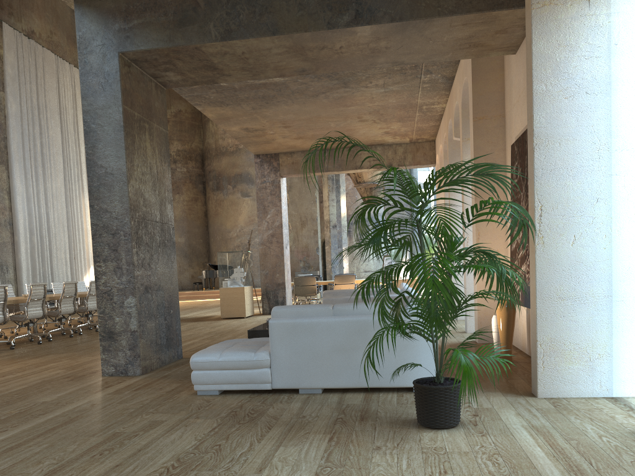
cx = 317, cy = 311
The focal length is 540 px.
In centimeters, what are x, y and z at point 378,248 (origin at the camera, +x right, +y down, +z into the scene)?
(37, -39, 331)

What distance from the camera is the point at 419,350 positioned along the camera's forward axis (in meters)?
4.29

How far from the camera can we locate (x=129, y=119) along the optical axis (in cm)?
561

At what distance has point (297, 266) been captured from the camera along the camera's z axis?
20.2m

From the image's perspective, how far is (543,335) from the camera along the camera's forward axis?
3.95 m

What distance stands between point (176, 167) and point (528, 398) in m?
26.5

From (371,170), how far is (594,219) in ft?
30.9

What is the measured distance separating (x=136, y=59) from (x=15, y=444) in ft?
13.4

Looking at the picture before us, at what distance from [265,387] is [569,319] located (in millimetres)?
2389

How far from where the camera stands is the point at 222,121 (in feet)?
33.2

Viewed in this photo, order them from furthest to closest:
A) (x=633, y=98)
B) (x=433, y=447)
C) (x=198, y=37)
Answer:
(x=633, y=98)
(x=198, y=37)
(x=433, y=447)

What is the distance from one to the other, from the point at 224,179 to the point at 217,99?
61.4 feet

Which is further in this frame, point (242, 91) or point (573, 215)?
point (242, 91)

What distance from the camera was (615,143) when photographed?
109 ft

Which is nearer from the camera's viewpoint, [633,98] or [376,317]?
[376,317]

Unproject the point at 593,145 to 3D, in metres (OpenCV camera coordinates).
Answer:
(1.93, -1.16, 3.80)

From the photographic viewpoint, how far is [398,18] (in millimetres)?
5029

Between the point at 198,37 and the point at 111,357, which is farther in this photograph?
the point at 111,357

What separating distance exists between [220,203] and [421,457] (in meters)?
25.8

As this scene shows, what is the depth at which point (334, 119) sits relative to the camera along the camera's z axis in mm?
10302

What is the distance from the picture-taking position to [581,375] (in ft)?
12.9

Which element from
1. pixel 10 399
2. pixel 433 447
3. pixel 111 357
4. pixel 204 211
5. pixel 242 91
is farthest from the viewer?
pixel 204 211

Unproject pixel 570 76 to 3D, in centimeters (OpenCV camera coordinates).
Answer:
(176, -163, 378)
